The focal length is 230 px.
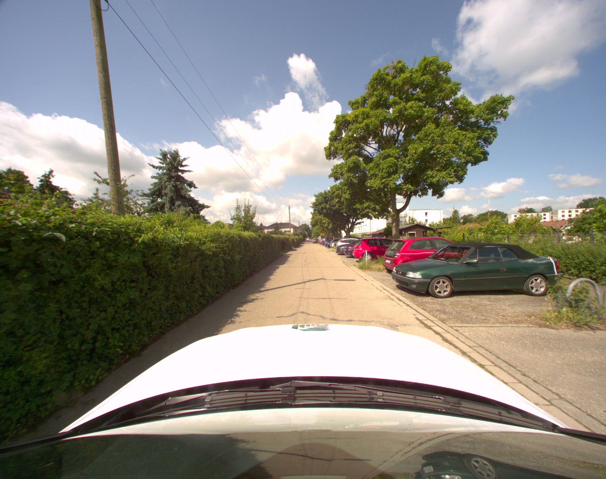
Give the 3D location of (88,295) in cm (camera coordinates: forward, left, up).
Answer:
(261, 251, -65)

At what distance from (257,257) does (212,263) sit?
19.3 feet

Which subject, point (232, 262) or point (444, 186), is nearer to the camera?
point (232, 262)

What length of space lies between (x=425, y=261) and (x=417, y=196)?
25.4ft

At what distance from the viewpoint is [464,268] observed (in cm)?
575

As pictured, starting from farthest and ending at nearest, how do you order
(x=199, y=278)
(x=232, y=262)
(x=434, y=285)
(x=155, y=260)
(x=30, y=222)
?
(x=232, y=262) > (x=434, y=285) > (x=199, y=278) > (x=155, y=260) > (x=30, y=222)

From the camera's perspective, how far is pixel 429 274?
575 cm

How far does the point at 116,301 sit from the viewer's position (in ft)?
9.74

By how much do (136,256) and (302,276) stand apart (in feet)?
21.2

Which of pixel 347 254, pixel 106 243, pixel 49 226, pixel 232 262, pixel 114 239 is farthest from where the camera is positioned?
pixel 347 254

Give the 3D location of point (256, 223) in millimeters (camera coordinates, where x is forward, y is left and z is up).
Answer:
(14756, 3283, 971)

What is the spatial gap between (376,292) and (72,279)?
6055mm

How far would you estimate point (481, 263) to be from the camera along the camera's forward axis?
5.81m

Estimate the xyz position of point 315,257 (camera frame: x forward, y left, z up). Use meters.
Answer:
(17.50, -0.63, -1.48)

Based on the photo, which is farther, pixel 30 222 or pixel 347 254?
pixel 347 254

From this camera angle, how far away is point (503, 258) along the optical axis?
600 centimetres

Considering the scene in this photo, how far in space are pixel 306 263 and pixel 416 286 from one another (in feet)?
28.3

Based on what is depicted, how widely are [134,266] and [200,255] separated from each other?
1861mm

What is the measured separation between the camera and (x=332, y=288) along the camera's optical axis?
696 cm

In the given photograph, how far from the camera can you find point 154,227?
380 cm

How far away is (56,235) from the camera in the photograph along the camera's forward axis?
7.10ft

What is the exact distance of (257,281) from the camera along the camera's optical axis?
8.07 metres

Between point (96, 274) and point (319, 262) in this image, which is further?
point (319, 262)
